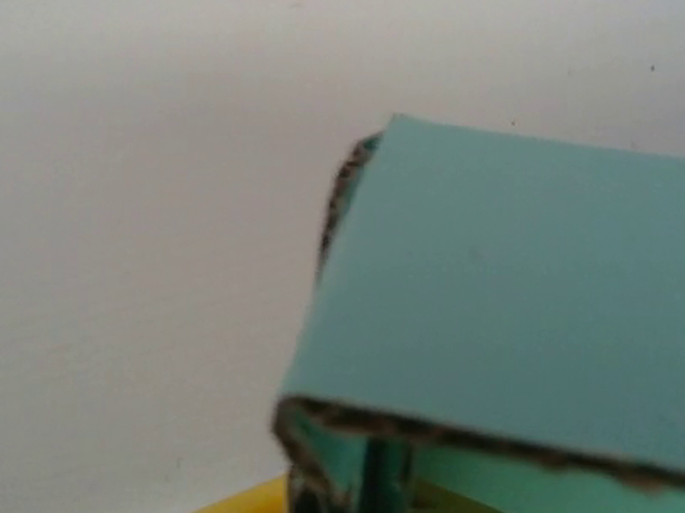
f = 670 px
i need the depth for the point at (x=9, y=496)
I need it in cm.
The depth is 15.5 centimeters.

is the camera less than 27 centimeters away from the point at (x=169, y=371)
Yes.

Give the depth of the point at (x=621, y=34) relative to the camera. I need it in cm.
Around 21.9 centimeters.

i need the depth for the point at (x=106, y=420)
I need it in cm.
I'd say 16.3 centimeters.

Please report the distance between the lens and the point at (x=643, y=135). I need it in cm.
21.0 centimeters, roughly.

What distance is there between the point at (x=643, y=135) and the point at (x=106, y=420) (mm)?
roughly 177 millimeters

